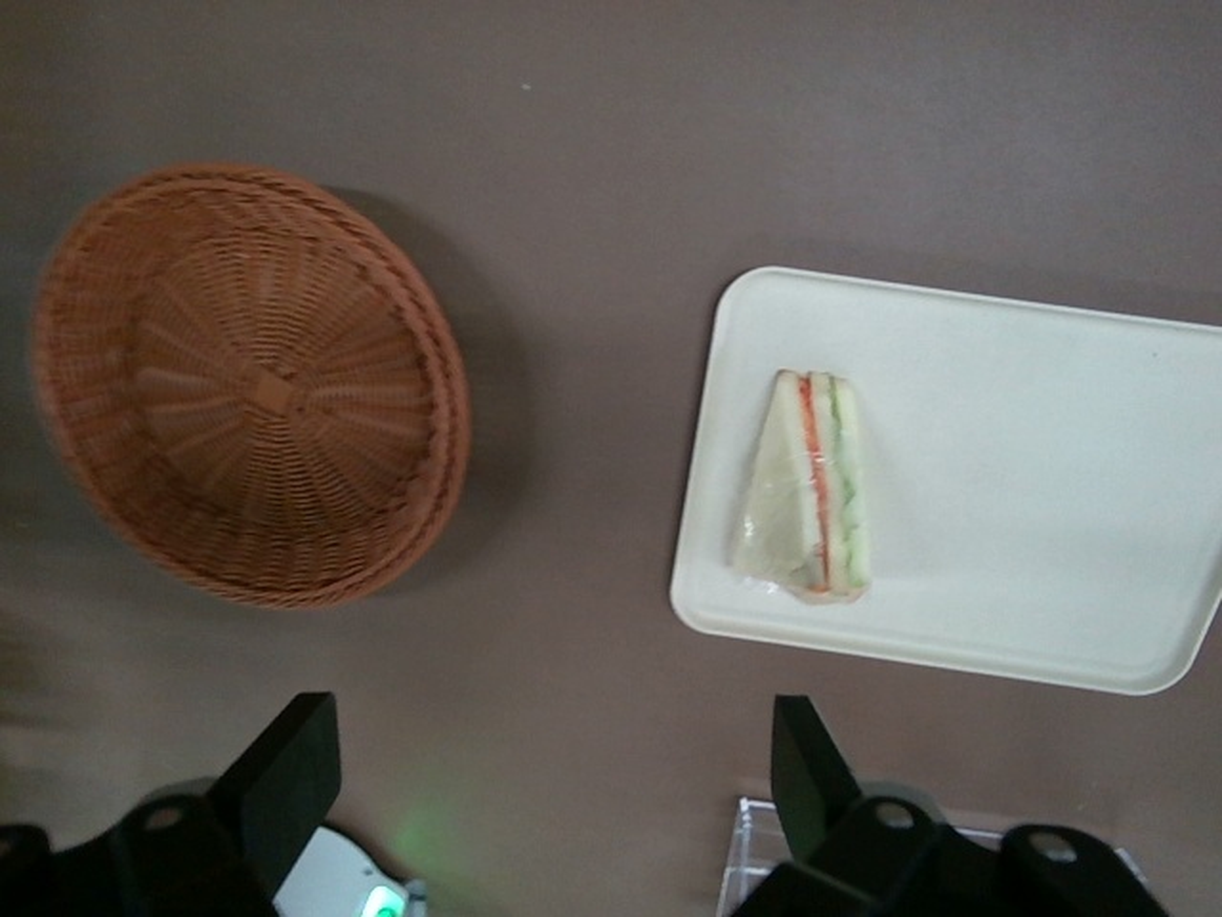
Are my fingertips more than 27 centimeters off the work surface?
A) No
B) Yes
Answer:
B) Yes
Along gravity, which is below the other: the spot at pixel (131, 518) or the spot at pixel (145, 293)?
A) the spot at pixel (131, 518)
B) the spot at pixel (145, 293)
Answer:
B) the spot at pixel (145, 293)
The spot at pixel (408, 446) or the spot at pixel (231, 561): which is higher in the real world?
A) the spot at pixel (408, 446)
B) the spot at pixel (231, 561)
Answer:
B) the spot at pixel (231, 561)
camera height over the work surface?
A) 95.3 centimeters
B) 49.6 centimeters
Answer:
B) 49.6 centimeters
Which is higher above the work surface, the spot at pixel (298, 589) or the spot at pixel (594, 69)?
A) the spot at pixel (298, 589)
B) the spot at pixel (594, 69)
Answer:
A) the spot at pixel (298, 589)
